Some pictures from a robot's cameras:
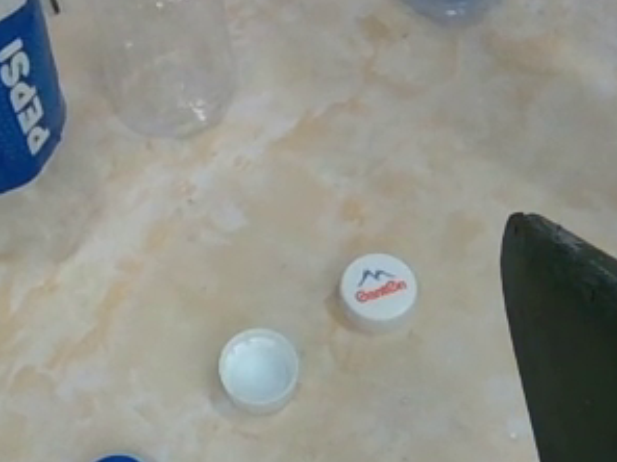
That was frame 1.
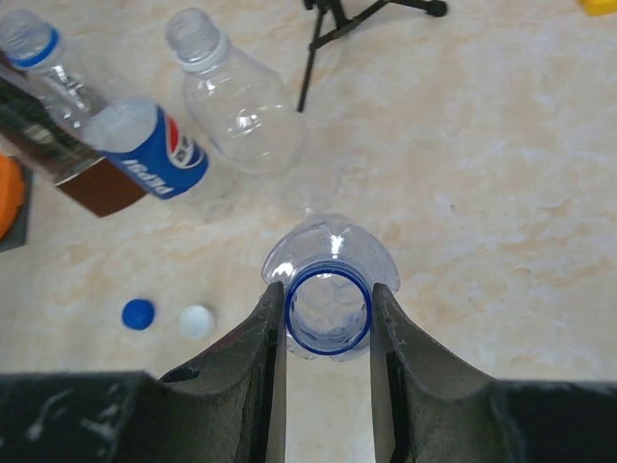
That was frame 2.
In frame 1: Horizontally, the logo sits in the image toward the left.
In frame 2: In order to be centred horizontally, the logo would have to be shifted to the right.
